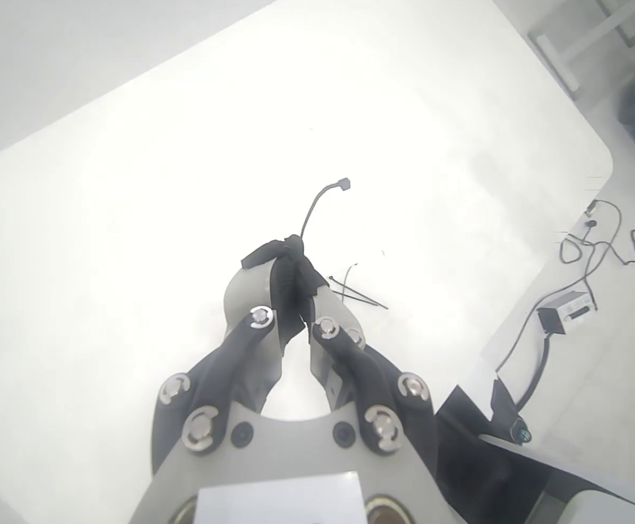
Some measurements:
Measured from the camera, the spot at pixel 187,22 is 322 mm away.
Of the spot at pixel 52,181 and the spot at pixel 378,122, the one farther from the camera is the spot at pixel 378,122.
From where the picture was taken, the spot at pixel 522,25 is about 1549 mm away.
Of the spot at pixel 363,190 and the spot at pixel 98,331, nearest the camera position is the spot at pixel 98,331.
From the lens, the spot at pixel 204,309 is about 277 mm away.
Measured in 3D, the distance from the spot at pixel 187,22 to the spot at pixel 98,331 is 423 mm.
